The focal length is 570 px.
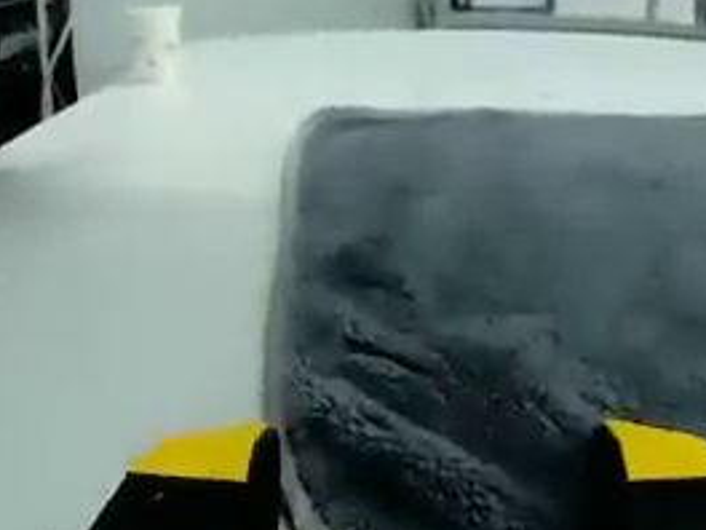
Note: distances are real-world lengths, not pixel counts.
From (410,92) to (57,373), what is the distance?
1.334ft

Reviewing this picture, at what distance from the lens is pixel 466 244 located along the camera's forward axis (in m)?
0.209

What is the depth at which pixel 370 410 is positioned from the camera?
135mm

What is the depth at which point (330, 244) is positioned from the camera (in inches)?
8.43

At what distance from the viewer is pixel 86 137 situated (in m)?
0.404

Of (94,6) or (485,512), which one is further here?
(94,6)

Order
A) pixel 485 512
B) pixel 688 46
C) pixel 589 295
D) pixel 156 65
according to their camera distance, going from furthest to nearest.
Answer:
pixel 688 46, pixel 156 65, pixel 589 295, pixel 485 512

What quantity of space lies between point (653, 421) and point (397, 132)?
23.6cm

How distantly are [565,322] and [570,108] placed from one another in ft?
1.064

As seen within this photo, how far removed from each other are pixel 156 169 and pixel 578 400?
275mm

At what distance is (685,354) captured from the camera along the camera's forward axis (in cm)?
14.3

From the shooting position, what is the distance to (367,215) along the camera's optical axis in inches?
9.18

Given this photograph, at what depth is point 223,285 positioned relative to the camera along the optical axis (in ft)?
0.685

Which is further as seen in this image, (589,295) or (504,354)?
(589,295)

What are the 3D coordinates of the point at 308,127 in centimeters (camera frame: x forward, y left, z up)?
(34.0, 2.8, 8.3)

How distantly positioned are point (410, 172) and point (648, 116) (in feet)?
0.761

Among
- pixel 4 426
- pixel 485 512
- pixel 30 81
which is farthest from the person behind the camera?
pixel 30 81

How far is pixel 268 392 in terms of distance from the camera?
0.499 feet

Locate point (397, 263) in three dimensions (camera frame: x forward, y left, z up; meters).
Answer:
(0.199, -0.015, 0.000)

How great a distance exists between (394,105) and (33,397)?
0.370 meters

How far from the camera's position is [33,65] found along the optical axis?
2.231 m

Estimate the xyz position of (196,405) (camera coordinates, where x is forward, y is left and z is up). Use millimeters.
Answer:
(151, 44, -40)

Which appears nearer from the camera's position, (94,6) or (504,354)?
(504,354)
